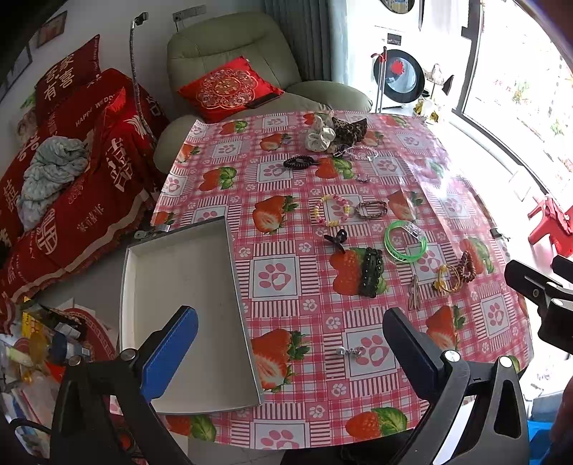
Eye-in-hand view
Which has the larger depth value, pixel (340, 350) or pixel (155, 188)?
pixel (155, 188)

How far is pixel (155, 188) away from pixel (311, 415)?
108.9 cm

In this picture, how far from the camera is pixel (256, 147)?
52.3 cm

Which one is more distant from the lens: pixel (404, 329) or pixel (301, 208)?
pixel (301, 208)

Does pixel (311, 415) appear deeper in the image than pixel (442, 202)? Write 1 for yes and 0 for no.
0

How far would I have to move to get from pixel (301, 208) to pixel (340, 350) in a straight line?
24.9 cm

